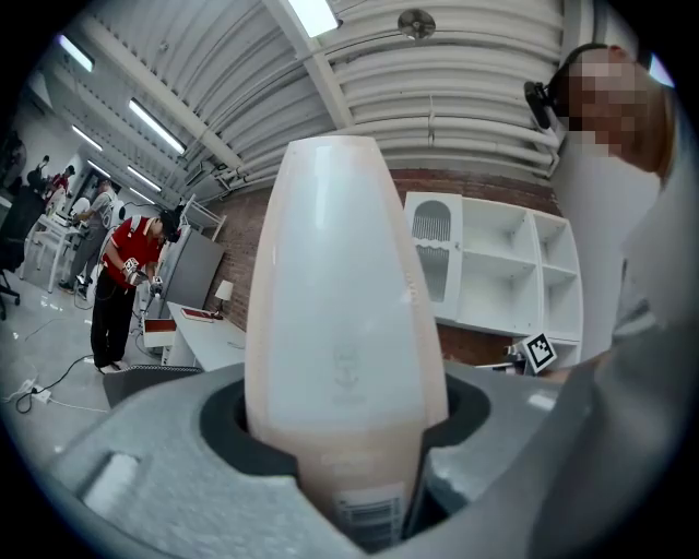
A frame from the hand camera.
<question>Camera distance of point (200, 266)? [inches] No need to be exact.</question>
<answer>63 inches</answer>
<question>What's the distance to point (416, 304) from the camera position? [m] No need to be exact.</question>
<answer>0.07 metres</answer>
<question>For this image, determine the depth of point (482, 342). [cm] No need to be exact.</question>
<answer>75 centimetres</answer>
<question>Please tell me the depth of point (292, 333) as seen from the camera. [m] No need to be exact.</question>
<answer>0.07 metres</answer>
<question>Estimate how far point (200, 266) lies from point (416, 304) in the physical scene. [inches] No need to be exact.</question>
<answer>95 inches</answer>
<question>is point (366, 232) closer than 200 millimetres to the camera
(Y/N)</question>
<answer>Y</answer>
